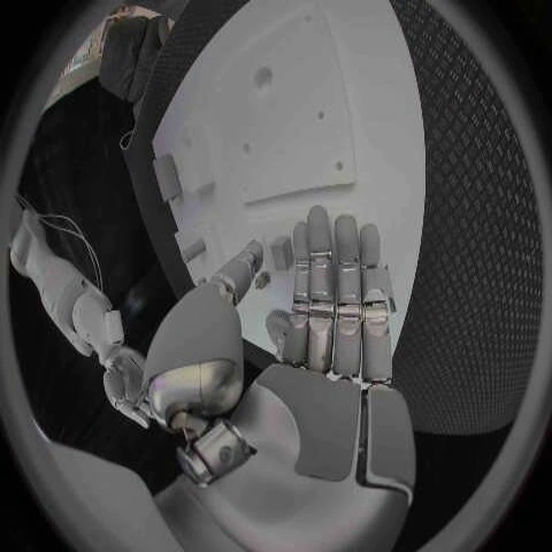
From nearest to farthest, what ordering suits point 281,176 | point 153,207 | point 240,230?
point 281,176, point 240,230, point 153,207

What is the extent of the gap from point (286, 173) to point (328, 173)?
0.109ft

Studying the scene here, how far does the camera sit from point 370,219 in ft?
0.327

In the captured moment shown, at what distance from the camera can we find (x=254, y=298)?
22.2cm

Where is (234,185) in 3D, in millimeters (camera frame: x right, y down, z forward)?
(-48, -77, 151)

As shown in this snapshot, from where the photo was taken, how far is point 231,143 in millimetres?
125

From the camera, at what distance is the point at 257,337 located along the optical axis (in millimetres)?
280

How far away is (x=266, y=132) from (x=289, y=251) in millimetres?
84

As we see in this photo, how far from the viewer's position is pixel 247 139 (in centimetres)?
11.5

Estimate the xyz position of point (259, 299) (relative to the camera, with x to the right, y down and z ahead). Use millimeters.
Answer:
(-27, 28, 217)

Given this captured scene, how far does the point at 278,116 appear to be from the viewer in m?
0.094

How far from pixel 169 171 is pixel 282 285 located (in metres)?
0.216

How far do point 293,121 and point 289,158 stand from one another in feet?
0.077

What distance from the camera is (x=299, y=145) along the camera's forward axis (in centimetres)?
9.7

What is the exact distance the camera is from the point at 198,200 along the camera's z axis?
7.62 inches

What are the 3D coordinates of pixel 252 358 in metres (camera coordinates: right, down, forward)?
(-0.065, 0.170, 0.365)

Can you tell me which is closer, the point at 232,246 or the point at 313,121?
the point at 313,121

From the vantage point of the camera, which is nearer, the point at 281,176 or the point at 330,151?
the point at 330,151

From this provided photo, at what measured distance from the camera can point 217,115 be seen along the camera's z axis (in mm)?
119

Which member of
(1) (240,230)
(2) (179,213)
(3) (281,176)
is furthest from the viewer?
(2) (179,213)

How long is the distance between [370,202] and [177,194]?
0.839 feet

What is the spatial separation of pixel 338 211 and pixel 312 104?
0.220ft

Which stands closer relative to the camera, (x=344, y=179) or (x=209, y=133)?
(x=344, y=179)
